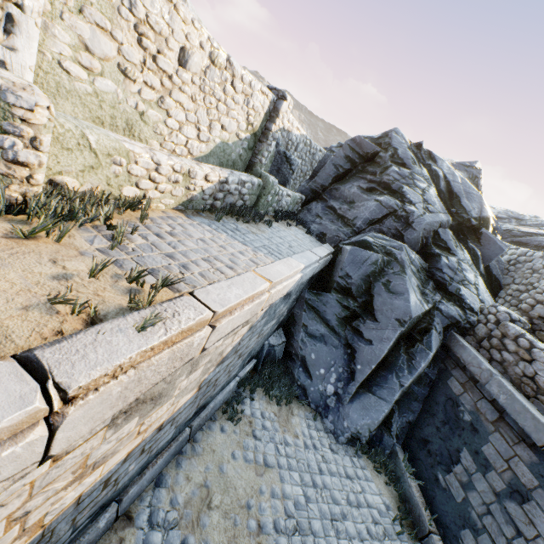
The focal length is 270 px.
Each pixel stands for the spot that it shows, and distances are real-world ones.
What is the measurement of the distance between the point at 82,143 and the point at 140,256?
57.4 inches

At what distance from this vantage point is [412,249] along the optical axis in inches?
330

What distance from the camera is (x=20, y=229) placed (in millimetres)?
2406

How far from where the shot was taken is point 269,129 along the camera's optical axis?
753 cm

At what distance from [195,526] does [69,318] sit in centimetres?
394

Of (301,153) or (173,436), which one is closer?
(173,436)

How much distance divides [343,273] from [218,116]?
491cm

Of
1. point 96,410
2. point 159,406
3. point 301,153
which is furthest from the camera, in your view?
point 301,153

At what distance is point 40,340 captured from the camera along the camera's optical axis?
1.78 metres

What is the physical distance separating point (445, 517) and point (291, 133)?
1055 centimetres

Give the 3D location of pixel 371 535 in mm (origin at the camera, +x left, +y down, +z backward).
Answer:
(-1846, 4920, -5070)

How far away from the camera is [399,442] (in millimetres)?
6973

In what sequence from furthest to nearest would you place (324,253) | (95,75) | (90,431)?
(324,253) → (95,75) → (90,431)

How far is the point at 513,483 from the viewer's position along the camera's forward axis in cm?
487

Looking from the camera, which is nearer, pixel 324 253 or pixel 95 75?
pixel 95 75

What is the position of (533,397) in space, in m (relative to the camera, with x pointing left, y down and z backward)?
(-5.18, 2.48, -5.39)

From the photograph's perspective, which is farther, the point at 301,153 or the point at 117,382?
the point at 301,153

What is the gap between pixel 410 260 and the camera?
7590 mm

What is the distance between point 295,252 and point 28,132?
5.08m

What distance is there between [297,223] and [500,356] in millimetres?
6714

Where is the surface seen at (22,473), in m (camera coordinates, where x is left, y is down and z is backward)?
(1.32, 1.07, -1.44)

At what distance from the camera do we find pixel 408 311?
22.6 feet

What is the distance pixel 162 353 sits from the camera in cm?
217
